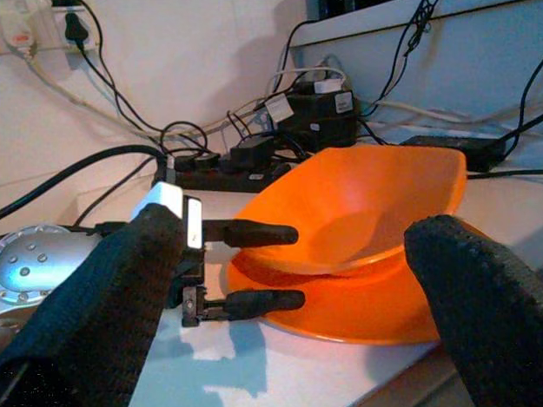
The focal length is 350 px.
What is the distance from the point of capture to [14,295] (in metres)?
0.208

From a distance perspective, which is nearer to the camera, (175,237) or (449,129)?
(175,237)

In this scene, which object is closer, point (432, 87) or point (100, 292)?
point (100, 292)

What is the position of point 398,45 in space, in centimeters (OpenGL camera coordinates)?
(20.5, 25.6, -55.4)

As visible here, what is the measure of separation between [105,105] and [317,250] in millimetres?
537

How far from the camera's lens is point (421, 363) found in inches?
8.25

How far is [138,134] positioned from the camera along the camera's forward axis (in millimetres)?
698

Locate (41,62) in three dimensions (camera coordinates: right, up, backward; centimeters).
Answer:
(-39.9, 24.4, -59.5)

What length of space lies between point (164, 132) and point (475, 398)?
715 millimetres

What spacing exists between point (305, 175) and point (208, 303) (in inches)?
7.58

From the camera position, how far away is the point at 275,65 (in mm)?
793

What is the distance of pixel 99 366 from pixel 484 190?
1.491 ft

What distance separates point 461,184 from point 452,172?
32mm

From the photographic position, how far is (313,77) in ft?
2.394

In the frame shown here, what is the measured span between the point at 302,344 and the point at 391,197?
0.168 m

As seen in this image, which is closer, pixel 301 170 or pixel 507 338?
pixel 507 338

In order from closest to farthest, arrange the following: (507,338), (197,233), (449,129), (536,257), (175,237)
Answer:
(507,338) → (175,237) → (197,233) → (536,257) → (449,129)

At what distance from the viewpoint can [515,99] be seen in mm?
433

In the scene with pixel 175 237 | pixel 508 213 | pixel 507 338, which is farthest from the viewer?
pixel 508 213

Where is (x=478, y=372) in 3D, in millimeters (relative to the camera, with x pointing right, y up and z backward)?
(42, -34, -70)

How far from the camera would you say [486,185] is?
1.386ft

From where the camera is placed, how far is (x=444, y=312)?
81 mm

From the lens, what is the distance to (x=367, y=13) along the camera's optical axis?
0.573m
